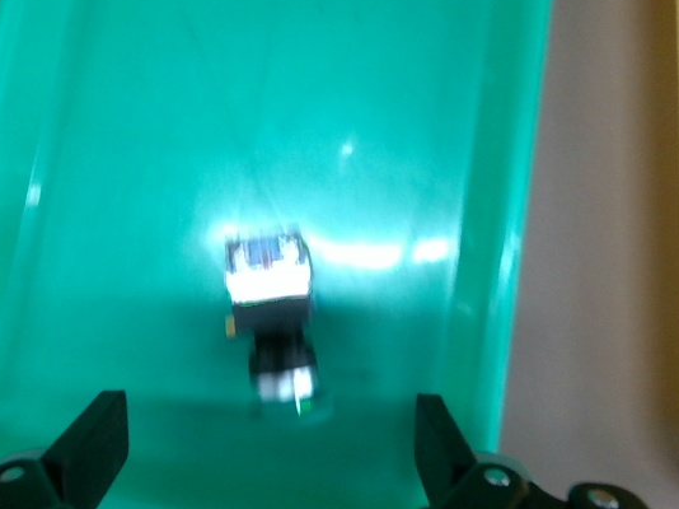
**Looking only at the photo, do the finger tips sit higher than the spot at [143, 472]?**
yes

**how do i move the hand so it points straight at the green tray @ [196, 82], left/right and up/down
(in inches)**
left: 1.8, up: 4.8

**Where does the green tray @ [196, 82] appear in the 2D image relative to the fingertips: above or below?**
above

